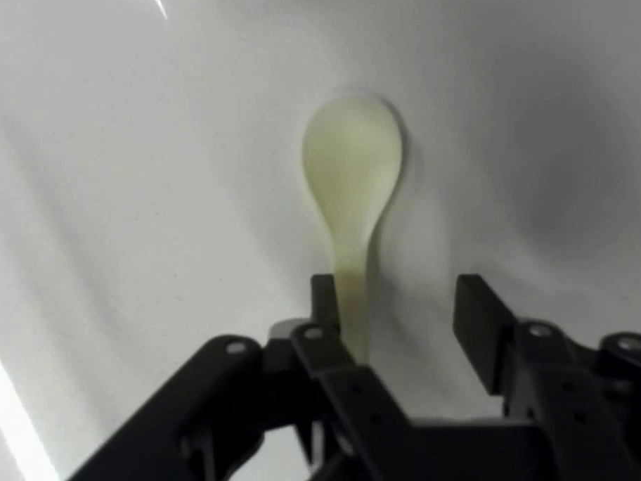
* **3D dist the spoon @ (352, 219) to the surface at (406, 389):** 0.063 m
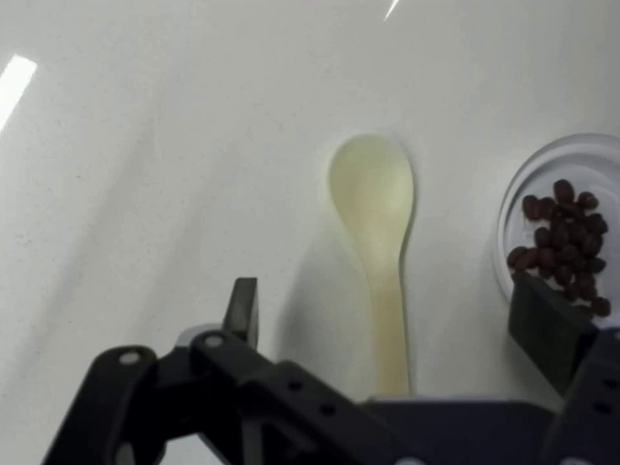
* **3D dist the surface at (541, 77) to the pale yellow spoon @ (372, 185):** 0.093 m
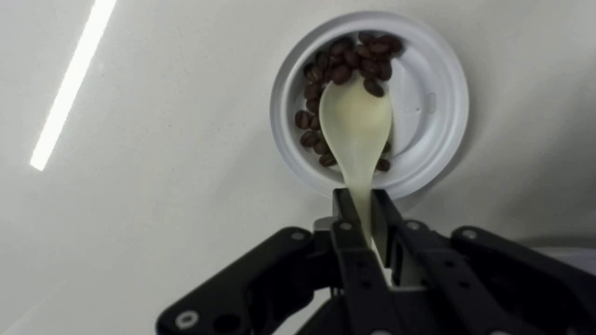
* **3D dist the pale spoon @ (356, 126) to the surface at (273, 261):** 0.099 m
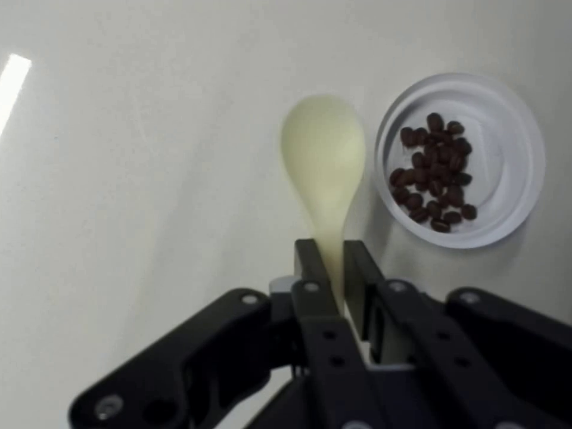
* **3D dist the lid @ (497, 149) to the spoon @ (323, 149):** 0.124 m
